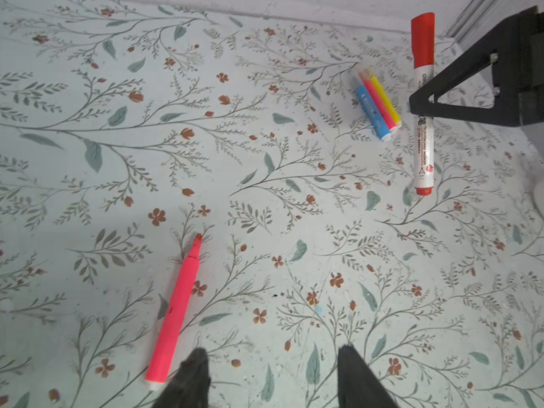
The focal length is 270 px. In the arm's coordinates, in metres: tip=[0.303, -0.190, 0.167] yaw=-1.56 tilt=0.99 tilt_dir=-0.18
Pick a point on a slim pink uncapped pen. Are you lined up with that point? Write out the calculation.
Slim pink uncapped pen: pixel (176, 311)
Going straight down, the gripper lands at: (221, 365)
Offset right in the picture: about -0.042 m
Offset up in the picture: about 0.038 m
Picture right, in the arm's axes = (cos(yaw), sin(yaw)) = (cos(-1.56), sin(-1.56)) = (0.011, -1.000)
Picture up, in the arm's axes = (-sin(yaw), cos(yaw)) = (1.000, 0.011)
Move = offset right * picture right + offset up * picture up = -0.042 * (0.011, -1.000) + 0.038 * (1.000, 0.011) = (0.038, 0.042) m
Goal = tip + move = (0.303, -0.190) + (0.038, 0.042) = (0.341, -0.148) m
Distance to move = sqrt(0.038^2 + 0.042^2) = 0.057 m
Lined up (within 0.02 m)? 0.057 >= 0.02, so no
